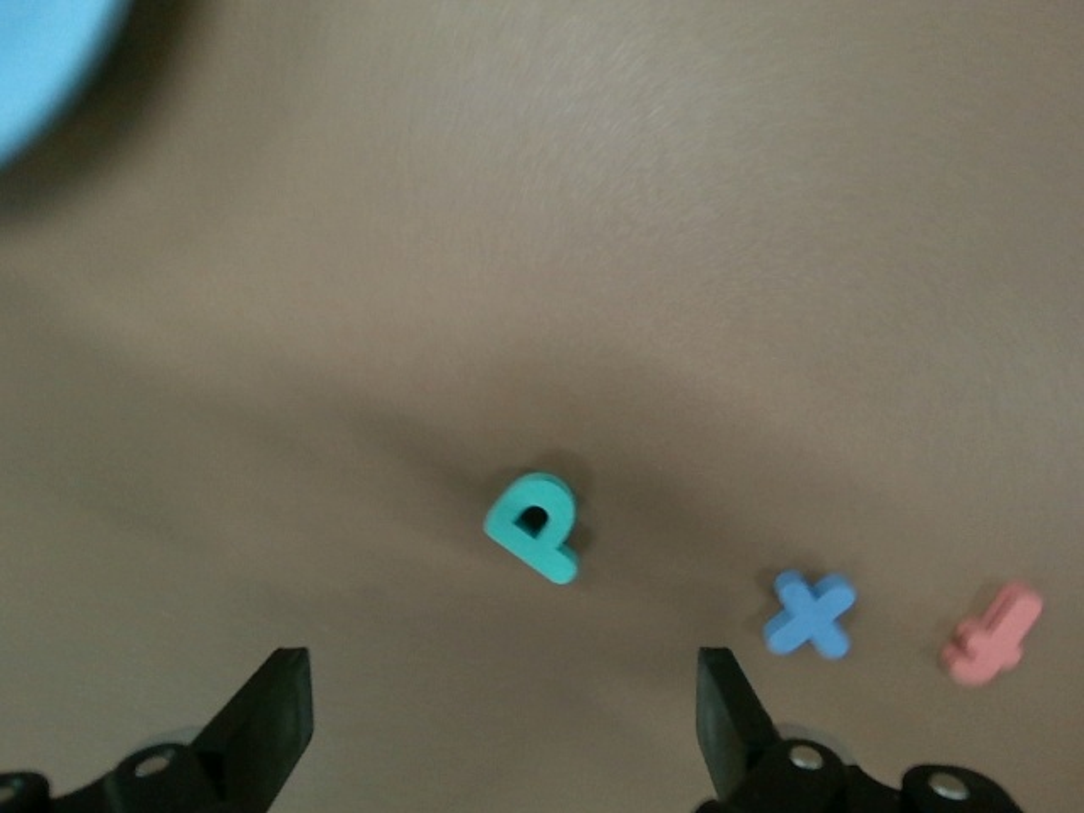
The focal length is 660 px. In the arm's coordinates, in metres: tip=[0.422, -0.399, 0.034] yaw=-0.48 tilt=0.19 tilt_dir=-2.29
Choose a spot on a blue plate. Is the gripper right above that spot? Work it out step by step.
Blue plate: pixel (55, 41)
Where the gripper would land: (520, 577)
Gap right in the picture ~ -0.106 m
Gap up in the picture ~ 0.149 m
Picture right, in the arm's axes = (cos(yaw), sin(yaw)) = (cos(-0.48), sin(-0.48)) = (0.887, -0.462)
Picture up, in the arm's axes = (-sin(yaw), cos(yaw)) = (0.462, 0.887)
Move = gap right * picture right + gap up * picture up = -0.106 * (0.887, -0.462) + 0.149 * (0.462, 0.887) = (-0.025, 0.181) m
Goal = tip + move = (0.422, -0.399) + (-0.025, 0.181) = (0.397, -0.218) m
Length of the move = sqrt((-0.025)**2 + 0.181**2) = 0.183 m
Lined up (within 0.02 m)? 0.183 >= 0.02, so no
